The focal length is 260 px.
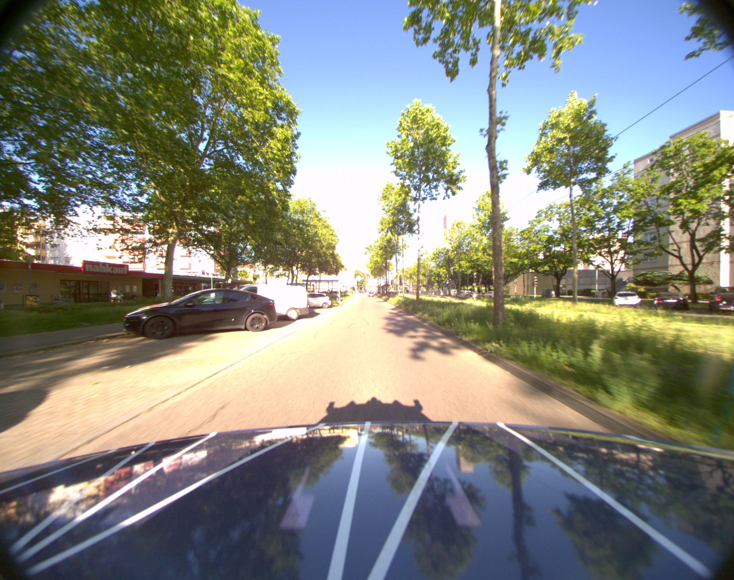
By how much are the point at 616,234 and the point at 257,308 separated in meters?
38.7

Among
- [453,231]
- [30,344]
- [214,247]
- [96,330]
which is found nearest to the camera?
[30,344]

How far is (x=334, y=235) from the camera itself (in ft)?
144

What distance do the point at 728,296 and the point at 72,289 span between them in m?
54.0

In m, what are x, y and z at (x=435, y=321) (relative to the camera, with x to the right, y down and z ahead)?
(2.92, 1.21, 11.15)

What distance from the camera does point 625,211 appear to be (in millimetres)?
27054

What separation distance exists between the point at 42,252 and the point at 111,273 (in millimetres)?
47631

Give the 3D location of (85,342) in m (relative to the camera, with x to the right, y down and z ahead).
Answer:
(-8.34, 1.45, 7.61)

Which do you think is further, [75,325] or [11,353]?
[75,325]

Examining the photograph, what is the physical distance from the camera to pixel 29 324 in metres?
8.71

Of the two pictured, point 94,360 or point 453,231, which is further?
point 453,231

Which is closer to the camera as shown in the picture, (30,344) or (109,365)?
(109,365)

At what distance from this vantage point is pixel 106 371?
5407 millimetres

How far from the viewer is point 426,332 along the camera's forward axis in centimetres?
1016

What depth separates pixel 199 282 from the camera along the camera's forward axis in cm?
4764

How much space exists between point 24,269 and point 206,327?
86.6ft

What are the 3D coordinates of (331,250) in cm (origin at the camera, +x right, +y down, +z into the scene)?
(-612, -711, 4298)

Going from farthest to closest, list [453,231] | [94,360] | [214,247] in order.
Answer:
[453,231], [214,247], [94,360]

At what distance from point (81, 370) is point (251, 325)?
4.60 metres

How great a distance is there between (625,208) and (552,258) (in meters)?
12.6

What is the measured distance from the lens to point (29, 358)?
19.8 ft

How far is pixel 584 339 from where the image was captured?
608 centimetres

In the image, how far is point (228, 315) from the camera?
30.0 feet
